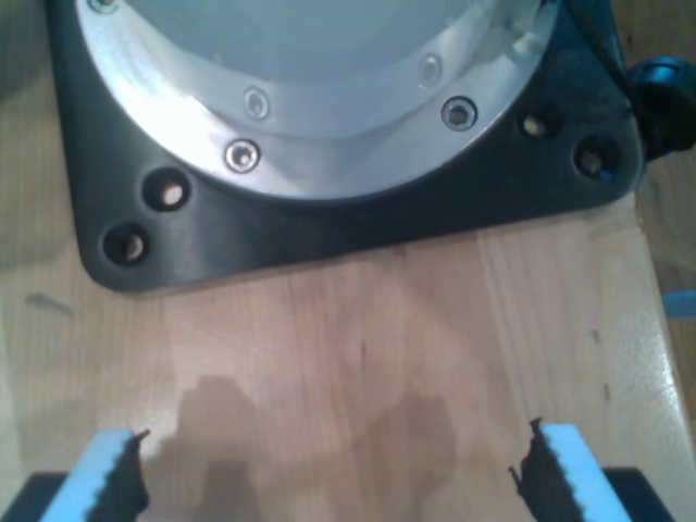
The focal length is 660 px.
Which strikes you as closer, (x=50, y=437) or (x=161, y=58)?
(x=161, y=58)

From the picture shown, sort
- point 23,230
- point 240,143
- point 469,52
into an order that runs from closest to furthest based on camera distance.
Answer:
point 469,52 → point 240,143 → point 23,230

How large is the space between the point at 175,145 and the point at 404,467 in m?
0.10

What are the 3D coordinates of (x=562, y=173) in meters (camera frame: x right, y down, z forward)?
(0.054, -0.024, 0.170)

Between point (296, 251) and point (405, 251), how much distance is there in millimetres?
28

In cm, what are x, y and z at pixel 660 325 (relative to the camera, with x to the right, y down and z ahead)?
(7.9, 1.5, 17.0)

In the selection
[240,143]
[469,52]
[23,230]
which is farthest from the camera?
[23,230]

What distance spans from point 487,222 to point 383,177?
32 millimetres

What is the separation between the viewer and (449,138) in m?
0.15

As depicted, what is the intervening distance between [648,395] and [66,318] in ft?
0.49

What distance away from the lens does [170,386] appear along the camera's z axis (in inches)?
6.78

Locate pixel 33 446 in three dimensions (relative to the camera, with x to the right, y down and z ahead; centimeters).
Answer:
(-8.1, 4.6, 17.2)

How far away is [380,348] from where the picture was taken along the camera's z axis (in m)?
0.17

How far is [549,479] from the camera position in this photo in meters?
0.11

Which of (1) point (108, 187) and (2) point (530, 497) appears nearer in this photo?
(2) point (530, 497)

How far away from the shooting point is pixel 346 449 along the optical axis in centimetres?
16.9

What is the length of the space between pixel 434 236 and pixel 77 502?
0.335 ft

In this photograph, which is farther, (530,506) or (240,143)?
(240,143)

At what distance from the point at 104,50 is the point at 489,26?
101 millimetres

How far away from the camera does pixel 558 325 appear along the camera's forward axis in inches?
6.71

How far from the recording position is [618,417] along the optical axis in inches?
6.62

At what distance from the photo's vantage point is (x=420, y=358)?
0.17 metres

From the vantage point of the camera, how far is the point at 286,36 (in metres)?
0.09
